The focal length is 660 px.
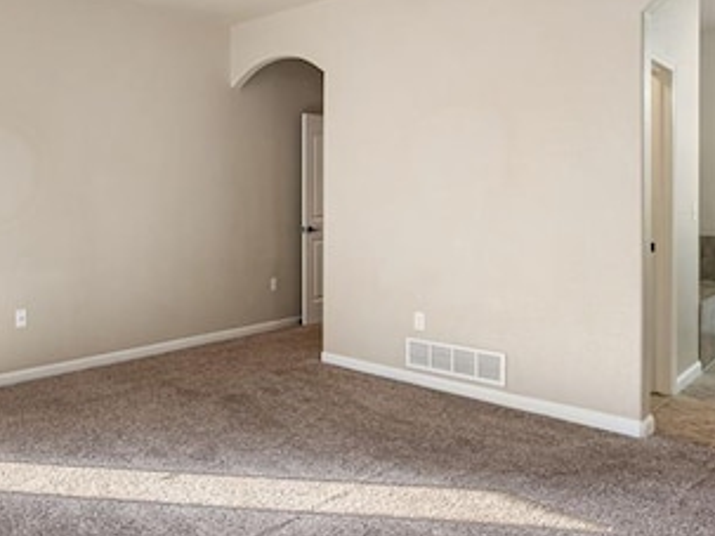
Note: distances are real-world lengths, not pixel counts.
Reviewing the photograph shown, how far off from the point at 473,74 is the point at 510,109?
1.10 ft

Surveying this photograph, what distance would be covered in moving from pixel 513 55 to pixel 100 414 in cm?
322

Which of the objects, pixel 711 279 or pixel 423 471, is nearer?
pixel 423 471

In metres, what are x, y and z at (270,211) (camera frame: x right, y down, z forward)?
(-0.82, -0.53, 6.07)

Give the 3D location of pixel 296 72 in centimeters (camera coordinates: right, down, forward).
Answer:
(-60, -188, 621)

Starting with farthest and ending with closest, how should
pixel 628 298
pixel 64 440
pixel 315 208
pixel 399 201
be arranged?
pixel 315 208
pixel 399 201
pixel 628 298
pixel 64 440

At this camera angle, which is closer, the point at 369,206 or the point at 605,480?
the point at 605,480

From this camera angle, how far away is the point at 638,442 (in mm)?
3907

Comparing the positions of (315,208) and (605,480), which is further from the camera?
(315,208)

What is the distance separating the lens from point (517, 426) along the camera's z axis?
13.2 ft

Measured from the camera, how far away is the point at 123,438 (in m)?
3.39

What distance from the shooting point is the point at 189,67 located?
16.9 ft

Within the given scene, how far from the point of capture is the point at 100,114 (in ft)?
14.8

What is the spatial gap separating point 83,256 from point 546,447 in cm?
310

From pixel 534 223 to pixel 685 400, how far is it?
1617 millimetres

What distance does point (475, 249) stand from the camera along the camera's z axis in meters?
4.44

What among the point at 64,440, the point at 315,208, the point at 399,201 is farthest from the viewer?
the point at 315,208

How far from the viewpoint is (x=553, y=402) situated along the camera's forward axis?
4.24 m

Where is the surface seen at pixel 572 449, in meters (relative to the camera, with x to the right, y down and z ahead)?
(1.00, 0.87, 3.73)

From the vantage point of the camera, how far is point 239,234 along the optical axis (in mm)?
5764

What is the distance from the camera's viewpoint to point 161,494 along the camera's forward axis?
2807mm

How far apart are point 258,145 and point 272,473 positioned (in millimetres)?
3463

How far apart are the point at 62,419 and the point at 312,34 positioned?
3.27 m
